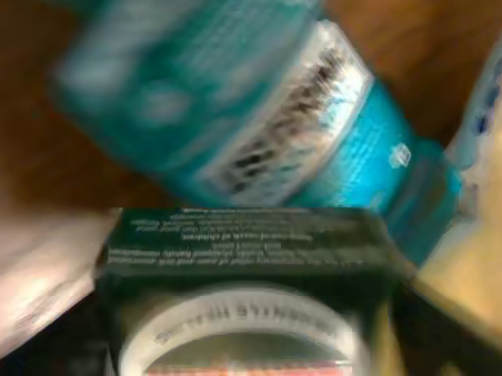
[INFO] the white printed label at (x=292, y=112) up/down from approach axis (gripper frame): 1.8 inches up
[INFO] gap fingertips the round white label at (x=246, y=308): 0.7 inches
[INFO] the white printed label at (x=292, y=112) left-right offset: 0.5 inches right
